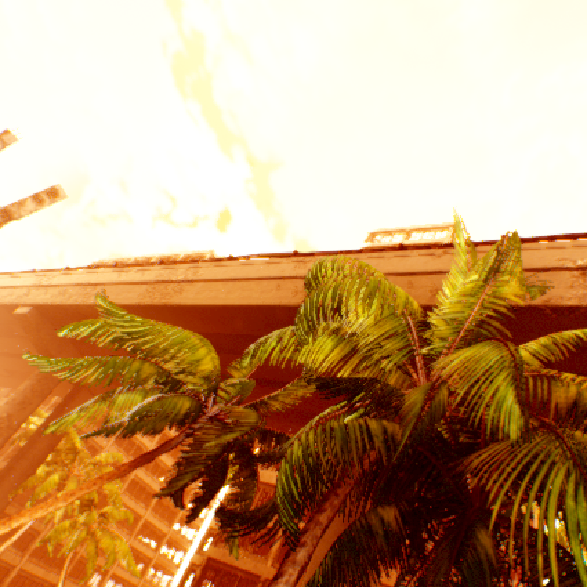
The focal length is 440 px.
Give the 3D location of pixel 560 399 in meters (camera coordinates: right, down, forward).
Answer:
(4.25, 1.70, 6.67)

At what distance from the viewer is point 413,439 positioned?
5.51 meters

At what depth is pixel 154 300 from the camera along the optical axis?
929 inches

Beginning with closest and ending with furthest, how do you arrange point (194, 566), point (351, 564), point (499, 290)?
point (351, 564) < point (499, 290) < point (194, 566)

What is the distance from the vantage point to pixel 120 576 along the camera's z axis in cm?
4682

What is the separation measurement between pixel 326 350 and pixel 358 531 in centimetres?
360

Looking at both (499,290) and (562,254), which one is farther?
(562,254)

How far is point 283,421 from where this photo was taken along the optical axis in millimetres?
26844

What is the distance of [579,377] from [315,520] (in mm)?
4180

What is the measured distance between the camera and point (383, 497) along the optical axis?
805 centimetres

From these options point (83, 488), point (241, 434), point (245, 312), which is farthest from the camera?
point (245, 312)

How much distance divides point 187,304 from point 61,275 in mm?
13144

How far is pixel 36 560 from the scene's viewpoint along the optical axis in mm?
39760

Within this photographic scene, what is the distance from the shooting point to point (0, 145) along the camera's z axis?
16.6m

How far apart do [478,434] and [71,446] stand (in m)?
30.6

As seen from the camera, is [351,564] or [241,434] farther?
[241,434]

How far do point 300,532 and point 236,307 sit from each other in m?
15.7

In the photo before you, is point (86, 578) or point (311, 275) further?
point (86, 578)

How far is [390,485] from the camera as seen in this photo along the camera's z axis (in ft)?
26.4

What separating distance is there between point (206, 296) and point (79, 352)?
50.0 ft

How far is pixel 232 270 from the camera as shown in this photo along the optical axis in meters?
22.3

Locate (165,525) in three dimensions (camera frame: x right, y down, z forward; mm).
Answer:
(-15591, 28343, 52011)

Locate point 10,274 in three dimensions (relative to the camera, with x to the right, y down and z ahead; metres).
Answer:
(-21.53, -1.26, 35.34)
